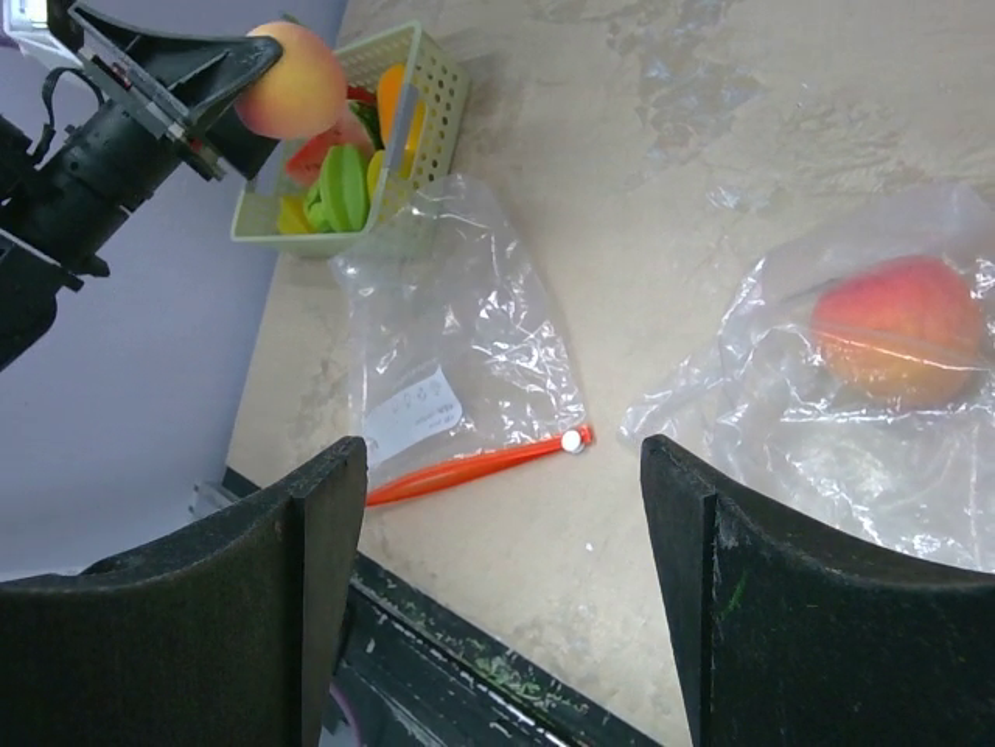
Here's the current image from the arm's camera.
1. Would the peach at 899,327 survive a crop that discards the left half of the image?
yes
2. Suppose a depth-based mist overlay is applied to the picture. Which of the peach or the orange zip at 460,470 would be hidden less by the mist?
the peach
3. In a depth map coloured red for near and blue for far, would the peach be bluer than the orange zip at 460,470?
no
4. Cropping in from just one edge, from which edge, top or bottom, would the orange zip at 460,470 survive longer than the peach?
top
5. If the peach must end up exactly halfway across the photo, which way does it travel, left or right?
left
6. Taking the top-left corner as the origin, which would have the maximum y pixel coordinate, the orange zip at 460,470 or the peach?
the orange zip
